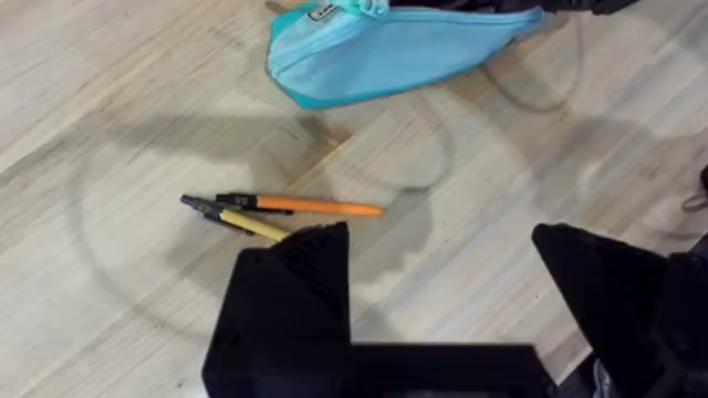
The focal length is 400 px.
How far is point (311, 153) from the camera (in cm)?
35.3
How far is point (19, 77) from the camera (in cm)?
29.2
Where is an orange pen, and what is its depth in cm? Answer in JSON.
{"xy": [251, 202], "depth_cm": 33.4}
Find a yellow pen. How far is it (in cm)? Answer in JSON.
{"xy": [215, 211], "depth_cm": 32.7}
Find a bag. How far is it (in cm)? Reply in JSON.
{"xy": [360, 50], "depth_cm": 27.8}
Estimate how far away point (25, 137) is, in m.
0.296
